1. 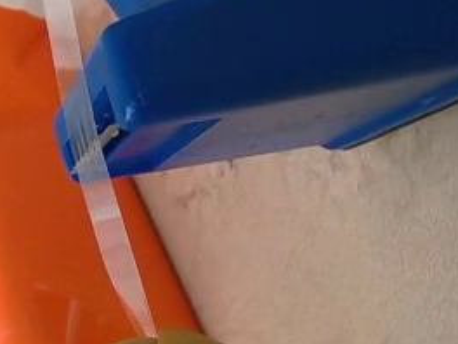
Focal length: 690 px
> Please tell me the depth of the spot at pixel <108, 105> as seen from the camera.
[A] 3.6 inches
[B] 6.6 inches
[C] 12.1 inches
A
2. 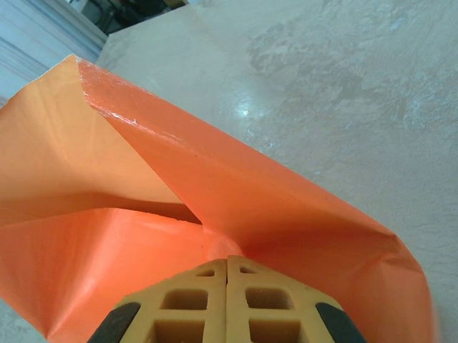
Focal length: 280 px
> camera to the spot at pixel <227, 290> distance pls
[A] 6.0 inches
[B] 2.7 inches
B
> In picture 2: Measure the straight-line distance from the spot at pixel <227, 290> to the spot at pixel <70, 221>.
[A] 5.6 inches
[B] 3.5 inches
B
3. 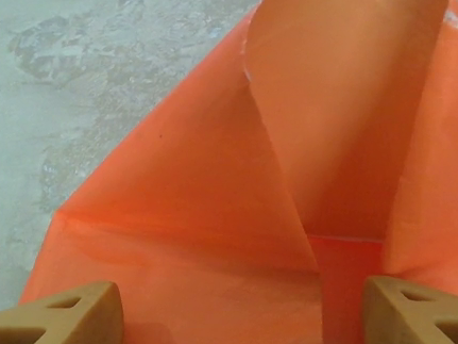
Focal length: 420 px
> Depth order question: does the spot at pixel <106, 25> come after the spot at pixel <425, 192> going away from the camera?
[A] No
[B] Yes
B
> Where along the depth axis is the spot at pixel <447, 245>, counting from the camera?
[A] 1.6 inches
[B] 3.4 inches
B
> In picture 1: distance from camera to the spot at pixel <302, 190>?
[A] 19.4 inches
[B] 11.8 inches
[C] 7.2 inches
C
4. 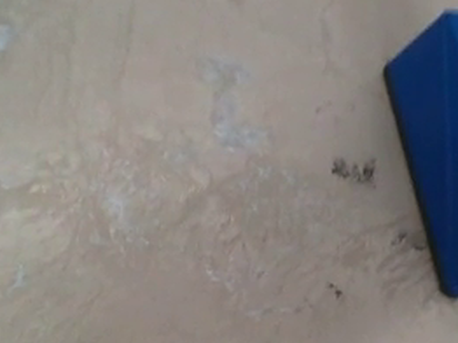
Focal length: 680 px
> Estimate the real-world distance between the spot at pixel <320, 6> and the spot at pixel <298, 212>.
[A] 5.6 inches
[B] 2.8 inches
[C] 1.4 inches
A
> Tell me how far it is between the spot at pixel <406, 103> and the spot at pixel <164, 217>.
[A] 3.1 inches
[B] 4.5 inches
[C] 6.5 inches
C
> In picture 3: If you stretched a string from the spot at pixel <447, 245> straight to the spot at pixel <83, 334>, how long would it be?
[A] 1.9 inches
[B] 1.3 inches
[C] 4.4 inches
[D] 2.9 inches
D
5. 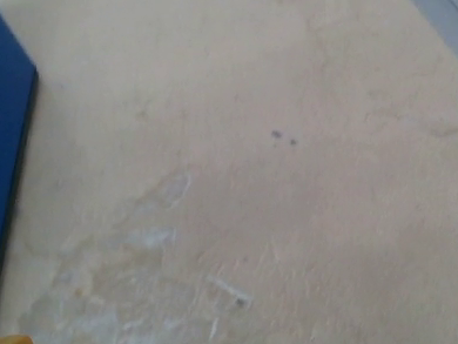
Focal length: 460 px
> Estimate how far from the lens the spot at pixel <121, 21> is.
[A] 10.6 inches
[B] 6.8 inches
A
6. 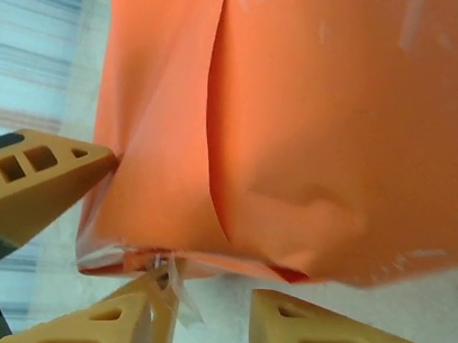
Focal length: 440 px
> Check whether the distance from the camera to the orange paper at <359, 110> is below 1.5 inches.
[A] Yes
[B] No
B
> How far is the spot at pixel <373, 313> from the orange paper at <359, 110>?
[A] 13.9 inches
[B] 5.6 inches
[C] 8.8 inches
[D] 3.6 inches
D
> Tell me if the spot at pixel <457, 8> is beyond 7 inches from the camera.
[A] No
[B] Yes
A
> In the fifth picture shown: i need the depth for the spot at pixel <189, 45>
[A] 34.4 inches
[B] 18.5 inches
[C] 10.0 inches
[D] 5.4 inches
C
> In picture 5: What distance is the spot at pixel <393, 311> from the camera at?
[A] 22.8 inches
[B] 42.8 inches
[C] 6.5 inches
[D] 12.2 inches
C
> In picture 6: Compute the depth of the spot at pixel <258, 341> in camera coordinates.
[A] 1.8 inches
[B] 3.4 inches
B
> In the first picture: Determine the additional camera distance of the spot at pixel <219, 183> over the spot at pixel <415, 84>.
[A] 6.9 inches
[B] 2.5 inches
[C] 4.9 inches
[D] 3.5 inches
C
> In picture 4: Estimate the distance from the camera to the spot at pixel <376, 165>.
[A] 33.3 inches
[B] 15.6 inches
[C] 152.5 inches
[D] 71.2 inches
B
